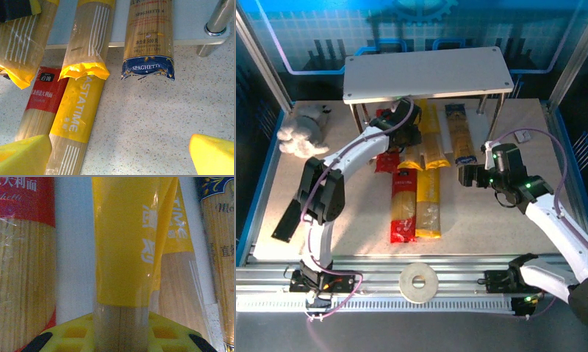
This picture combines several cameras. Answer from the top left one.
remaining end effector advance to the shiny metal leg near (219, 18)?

6.0 inches.

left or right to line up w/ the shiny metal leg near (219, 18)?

Right.

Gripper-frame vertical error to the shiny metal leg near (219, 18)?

Up by 2.9 inches.

